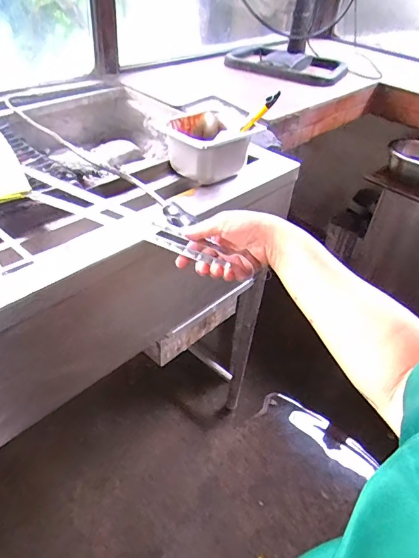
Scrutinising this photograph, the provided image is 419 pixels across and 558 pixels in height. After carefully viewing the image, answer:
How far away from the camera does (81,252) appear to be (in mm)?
669

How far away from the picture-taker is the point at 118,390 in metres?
1.660

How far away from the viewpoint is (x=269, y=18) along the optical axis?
1.760 meters

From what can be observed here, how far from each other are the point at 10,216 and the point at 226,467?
1.223m

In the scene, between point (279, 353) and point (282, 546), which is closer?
point (282, 546)

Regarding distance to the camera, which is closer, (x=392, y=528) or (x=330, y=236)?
(x=392, y=528)

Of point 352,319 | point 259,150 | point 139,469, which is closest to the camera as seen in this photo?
point 352,319

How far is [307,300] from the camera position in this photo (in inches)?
18.28

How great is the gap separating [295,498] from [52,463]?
0.851 m

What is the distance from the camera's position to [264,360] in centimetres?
213.1

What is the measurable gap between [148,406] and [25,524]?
1.793 feet

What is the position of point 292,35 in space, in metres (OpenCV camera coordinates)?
(0.374, -1.095, 1.869)

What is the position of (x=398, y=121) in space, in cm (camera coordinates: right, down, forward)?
(81.6, -68.2, 179.4)

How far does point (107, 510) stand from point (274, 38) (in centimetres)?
198.3

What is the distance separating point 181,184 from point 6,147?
1.133ft

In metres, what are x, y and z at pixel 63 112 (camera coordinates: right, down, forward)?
(-0.436, -0.496, 1.242)

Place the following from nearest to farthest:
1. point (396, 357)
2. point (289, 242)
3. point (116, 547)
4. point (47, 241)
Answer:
point (396, 357)
point (289, 242)
point (47, 241)
point (116, 547)

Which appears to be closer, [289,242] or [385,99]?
[289,242]

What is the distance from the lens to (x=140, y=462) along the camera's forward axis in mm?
1497

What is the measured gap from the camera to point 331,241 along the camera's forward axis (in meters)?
2.366

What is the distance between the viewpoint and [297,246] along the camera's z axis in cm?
47.7

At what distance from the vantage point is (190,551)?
4.259 feet

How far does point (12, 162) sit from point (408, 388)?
0.737 meters
